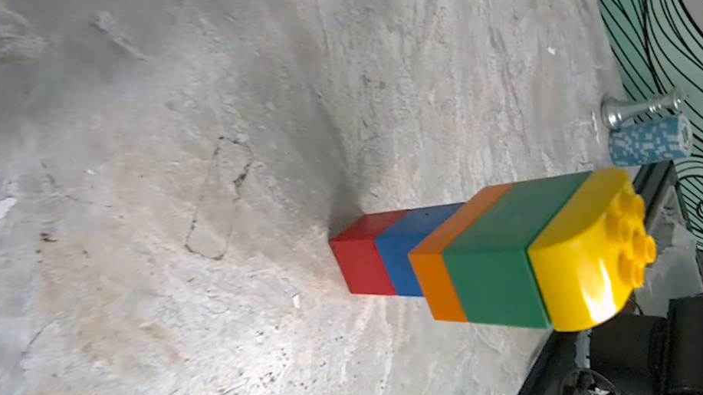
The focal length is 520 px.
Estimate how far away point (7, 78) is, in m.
0.194
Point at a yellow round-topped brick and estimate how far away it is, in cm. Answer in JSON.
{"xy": [593, 252], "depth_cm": 17.6}
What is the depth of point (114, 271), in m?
0.215
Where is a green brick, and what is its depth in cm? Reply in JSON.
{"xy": [491, 271], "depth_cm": 19.7}
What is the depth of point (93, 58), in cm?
21.5
